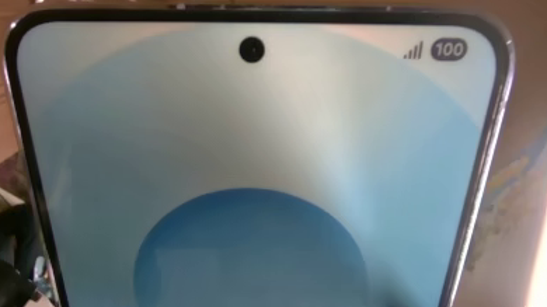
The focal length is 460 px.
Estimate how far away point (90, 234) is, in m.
0.07
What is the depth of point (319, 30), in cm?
6.1
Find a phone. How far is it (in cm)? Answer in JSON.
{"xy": [258, 140], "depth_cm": 6.8}
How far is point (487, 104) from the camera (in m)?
0.07
